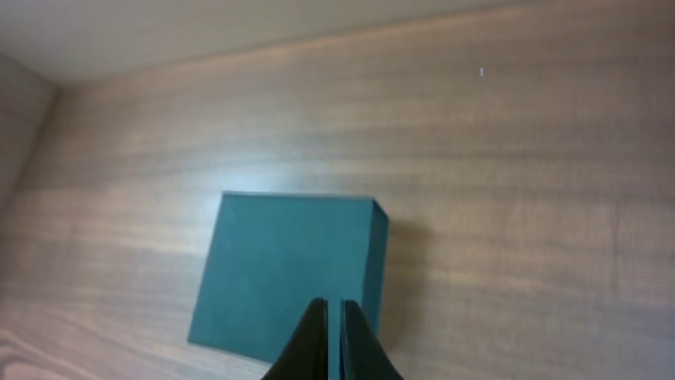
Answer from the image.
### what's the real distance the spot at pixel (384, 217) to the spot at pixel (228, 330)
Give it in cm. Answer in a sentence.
The estimated distance from the spot at pixel (228, 330) to the spot at pixel (384, 217) is 21.6 cm.

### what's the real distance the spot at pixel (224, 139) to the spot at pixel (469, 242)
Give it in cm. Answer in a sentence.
The estimated distance from the spot at pixel (469, 242) to the spot at pixel (224, 139) is 42.0 cm.

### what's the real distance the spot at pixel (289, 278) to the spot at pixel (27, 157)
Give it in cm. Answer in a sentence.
The estimated distance from the spot at pixel (27, 157) to the spot at pixel (289, 278) is 80.4 cm.

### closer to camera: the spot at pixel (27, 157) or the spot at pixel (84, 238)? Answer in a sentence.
Of the spot at pixel (27, 157) and the spot at pixel (84, 238), the lower depth value goes to the spot at pixel (84, 238).

